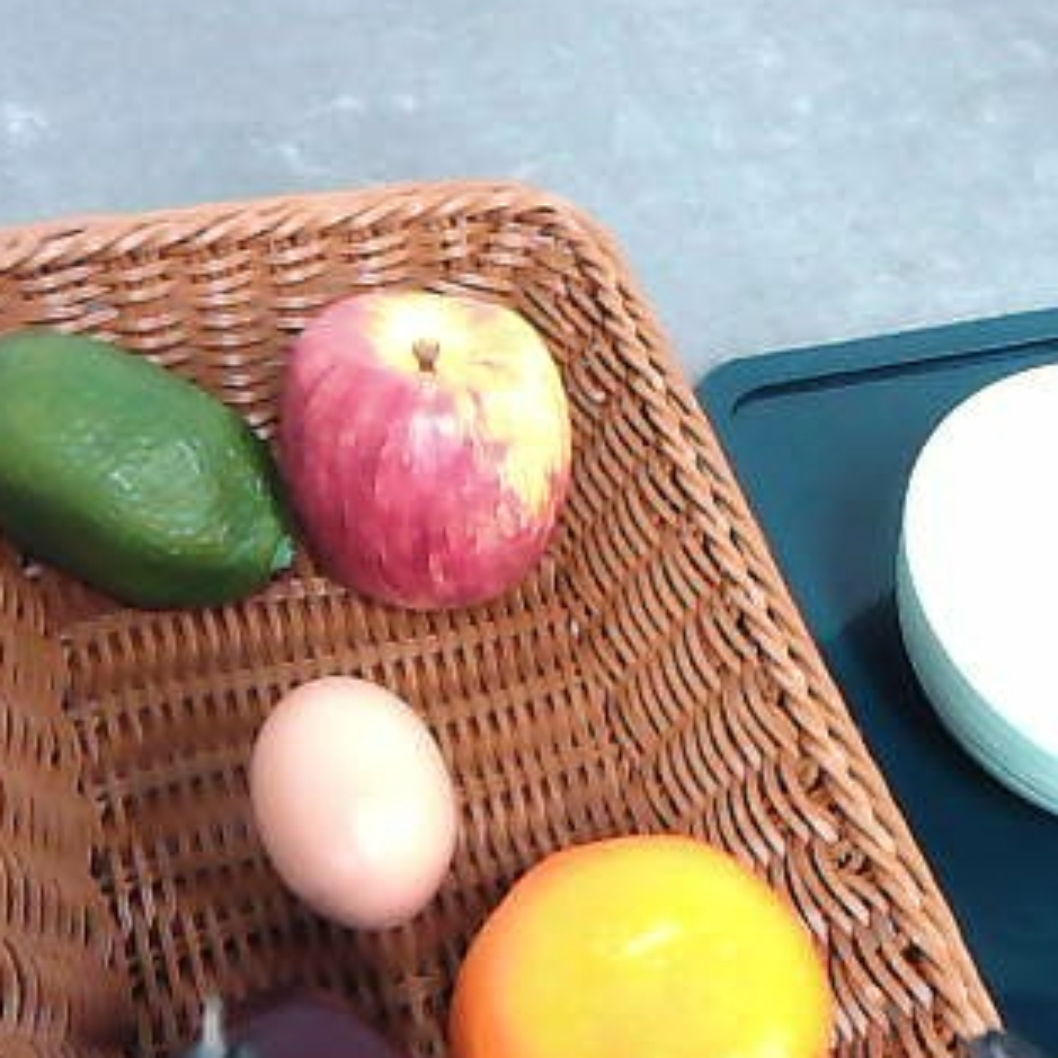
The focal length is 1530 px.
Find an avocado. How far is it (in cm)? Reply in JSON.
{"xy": [119, 468], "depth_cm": 34.9}
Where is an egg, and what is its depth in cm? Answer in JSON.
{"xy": [356, 799], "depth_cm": 32.8}
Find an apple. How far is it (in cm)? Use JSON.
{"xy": [430, 444], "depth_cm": 34.6}
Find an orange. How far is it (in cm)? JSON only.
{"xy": [640, 1025], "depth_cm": 29.2}
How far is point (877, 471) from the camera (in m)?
0.47
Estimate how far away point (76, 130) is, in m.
0.49
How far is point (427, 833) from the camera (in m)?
0.33
